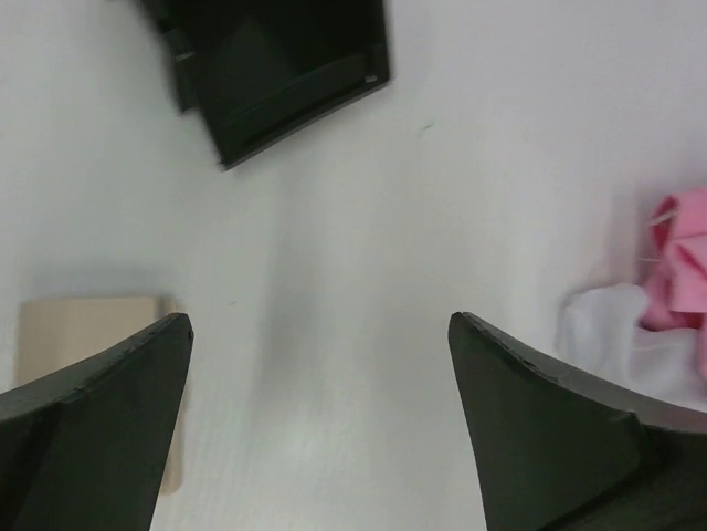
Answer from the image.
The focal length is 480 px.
### Depth estimate for point (367,374), please. Report lengths in inches. No need to be exact. Leave out the unit.
11

### Give me the direct distance from point (527,495) to point (660,24). Report lengths in inches. No need to be exact. Leave out the unit.
17

### Need depth of point (221,308) from the camera. Report lengths in inches. No need to be exact. Leave out the unit.
11

### What distance is point (30,365) from the camera at in inches? No need to be exact. Leave out the unit.
10

### Can you estimate how far point (367,374) is from point (41,156) in inches? No need to be exact. Leave out the unit.
9

### Point (527,495) is how far from the camera in inches? No need to be exact. Leave out the unit.
4

